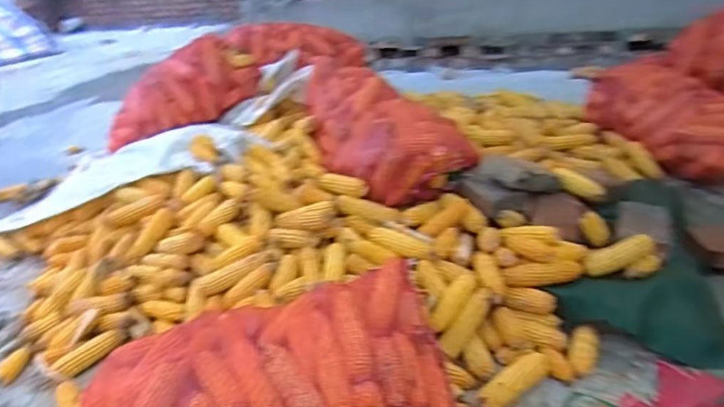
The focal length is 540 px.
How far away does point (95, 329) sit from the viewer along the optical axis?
4.377 ft

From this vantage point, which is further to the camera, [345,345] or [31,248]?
[31,248]

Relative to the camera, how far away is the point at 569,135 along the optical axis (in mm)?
2309

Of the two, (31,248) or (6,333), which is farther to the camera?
(31,248)

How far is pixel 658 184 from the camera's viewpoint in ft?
6.384

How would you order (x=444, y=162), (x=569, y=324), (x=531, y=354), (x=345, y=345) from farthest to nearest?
(x=444, y=162) → (x=569, y=324) → (x=531, y=354) → (x=345, y=345)

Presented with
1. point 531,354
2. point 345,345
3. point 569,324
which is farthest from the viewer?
point 569,324

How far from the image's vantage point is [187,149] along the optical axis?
1.754 meters

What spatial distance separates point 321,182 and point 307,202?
3.50 inches

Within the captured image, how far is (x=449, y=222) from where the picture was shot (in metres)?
1.449

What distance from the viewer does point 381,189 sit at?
153.0 centimetres

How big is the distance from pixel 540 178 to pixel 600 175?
0.527 m

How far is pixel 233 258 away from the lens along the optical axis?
1410 mm

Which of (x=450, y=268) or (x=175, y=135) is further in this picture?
(x=175, y=135)

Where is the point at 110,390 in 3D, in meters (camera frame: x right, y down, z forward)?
(-0.451, 0.334, 0.918)

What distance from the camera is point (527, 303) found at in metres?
1.277

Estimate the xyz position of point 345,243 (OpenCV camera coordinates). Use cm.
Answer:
(-4.5, 10.4, 137.6)

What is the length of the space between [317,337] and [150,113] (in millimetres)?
1603

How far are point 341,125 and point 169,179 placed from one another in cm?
59.1

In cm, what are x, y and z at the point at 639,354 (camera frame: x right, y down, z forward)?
(62.9, 34.6, 124.7)

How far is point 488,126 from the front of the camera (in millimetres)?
2234

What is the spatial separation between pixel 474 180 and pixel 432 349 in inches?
26.90

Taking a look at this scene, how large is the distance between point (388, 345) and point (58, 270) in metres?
1.204
